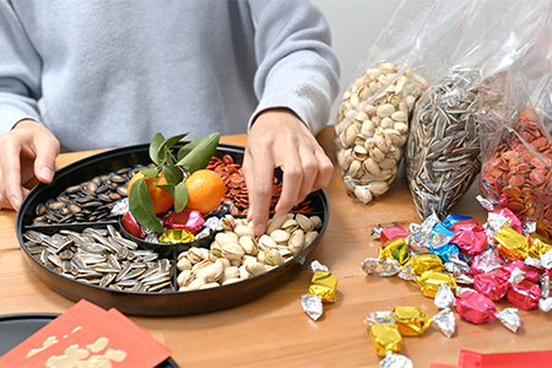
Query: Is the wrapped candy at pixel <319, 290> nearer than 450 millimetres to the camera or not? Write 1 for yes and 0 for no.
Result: 0
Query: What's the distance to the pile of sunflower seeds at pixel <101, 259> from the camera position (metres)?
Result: The distance between the lens and the pile of sunflower seeds at pixel <101, 259> is 0.596 metres.
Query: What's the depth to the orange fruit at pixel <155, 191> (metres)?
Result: The depth of the orange fruit at pixel <155, 191> is 0.652 metres.
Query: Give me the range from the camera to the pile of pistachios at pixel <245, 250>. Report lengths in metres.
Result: The range from the camera to the pile of pistachios at pixel <245, 250> is 0.609 metres.
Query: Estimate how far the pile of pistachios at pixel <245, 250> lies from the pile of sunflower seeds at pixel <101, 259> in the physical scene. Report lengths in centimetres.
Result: The distance of the pile of sunflower seeds at pixel <101, 259> from the pile of pistachios at pixel <245, 250> is about 14.0 centimetres.
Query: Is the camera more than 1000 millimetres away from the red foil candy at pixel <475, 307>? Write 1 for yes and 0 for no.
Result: 0
